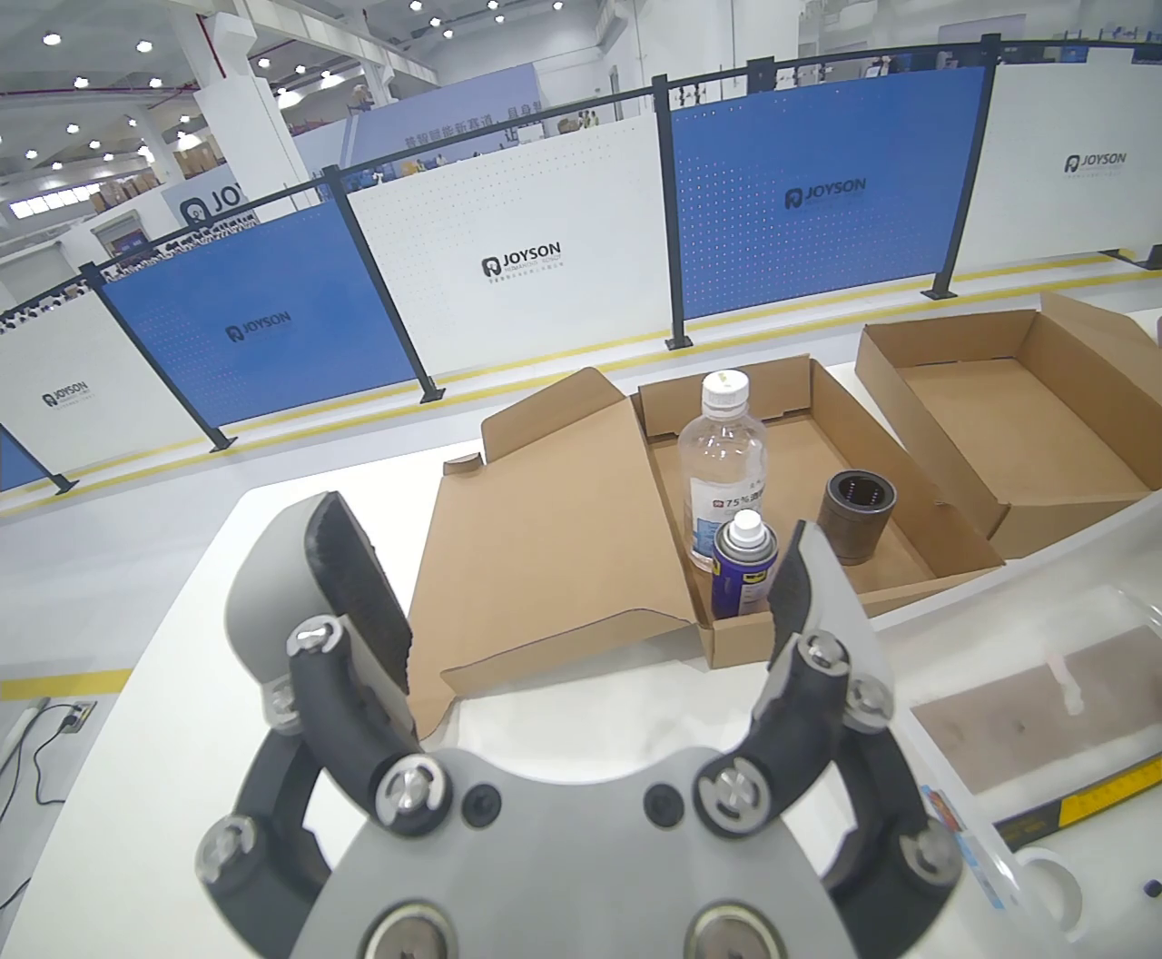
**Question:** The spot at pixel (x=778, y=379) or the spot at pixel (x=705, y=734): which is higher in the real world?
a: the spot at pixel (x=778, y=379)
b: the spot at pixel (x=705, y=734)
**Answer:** a

